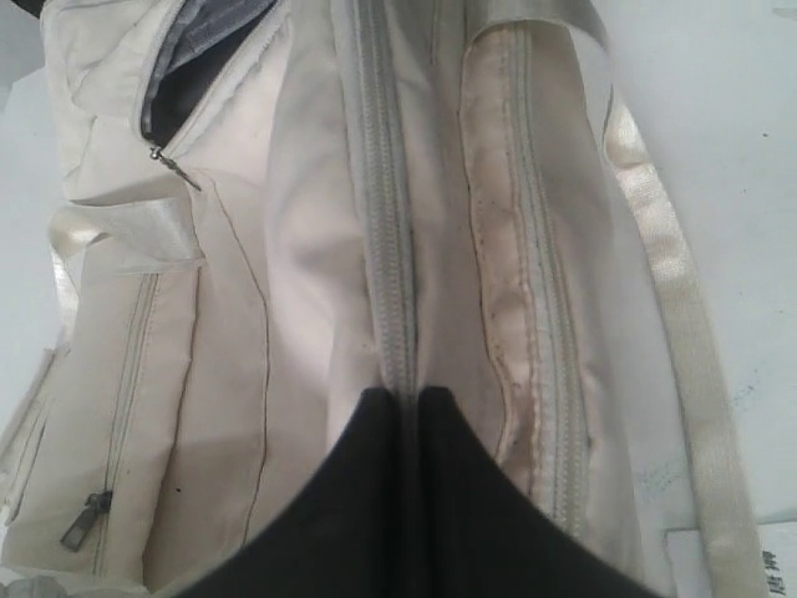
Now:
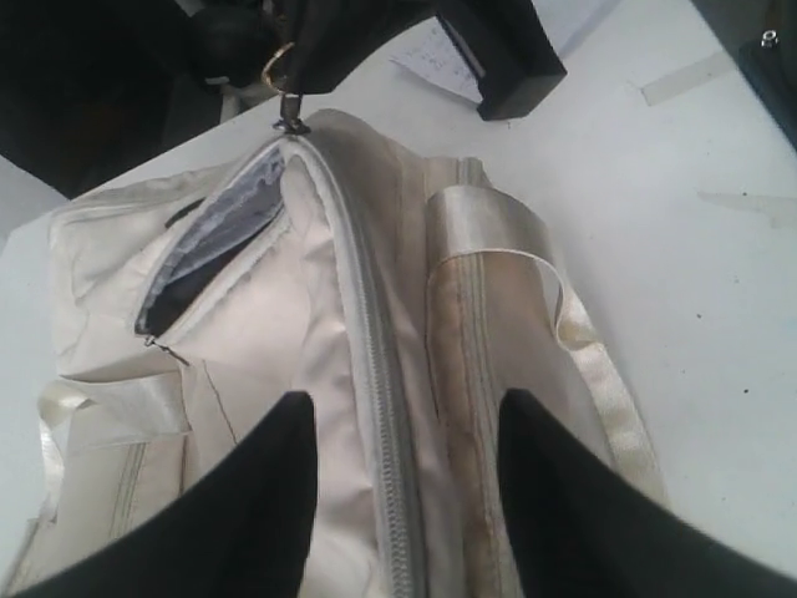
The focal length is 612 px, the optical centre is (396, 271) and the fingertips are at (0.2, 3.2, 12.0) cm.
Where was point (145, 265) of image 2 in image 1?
[142, 43]
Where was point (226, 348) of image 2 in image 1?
[236, 157]
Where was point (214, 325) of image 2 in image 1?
[224, 131]
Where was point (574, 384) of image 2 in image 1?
[619, 211]
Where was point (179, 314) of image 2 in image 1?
[185, 118]
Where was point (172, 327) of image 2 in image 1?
[178, 133]
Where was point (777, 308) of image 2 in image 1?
out of view
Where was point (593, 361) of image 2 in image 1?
[641, 185]
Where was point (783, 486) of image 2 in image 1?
out of view
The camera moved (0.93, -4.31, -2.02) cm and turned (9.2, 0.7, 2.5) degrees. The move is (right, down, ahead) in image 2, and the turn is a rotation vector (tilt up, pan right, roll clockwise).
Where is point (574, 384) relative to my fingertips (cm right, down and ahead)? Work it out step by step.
Same point in image 1: (619, 211)
Lens distortion: small
Without the rotation = (619, 211) rotated by (-9.2, -0.7, -2.5) degrees = (609, 300)
Parallax in y = 300 − 384 = -84 px
Pixels from centre = 300 − 271 = 29 px
Depth = (focal length × move down − pixels from centre × move ahead) / parallax = (612 × (-4.31) − 29 × (-2.02)) / (-84) = (-2637.72 − (-58.58)) / (-84) = -2579.14 / (-84) = 30.7 cm
Right of the camera = (x − centre x) × depth / focal length = (574 − 396) × 30.7 / 612 = 8.9 cm
Down from the camera = (y − centre y) × depth / focal length = (384 − 271) × 30.7 / 612 = 5.7 cm
From the fingertips = (right, down, depth) − fingertips = (8.9, 5.7, 30.7) − (0.2, 3.2, 12.0) = (8.7, 2.5, 18.7) cm
Between the fingers? no
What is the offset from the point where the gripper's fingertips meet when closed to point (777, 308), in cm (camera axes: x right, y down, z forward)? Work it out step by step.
Same point in image 1: out of view, so can't triangulate
Depth by eye ≈ 28.5 cm
Right of the camera ≈ 17.5 cm
Down from the camera ≈ 1.7 cm
From the fingertips = (right, down, depth) − fingertips = (17.5, 1.7, 28.5) − (0.2, 3.2, 12.0) = (17.3, -1.5, 16.5) cm
Between the fingers? no
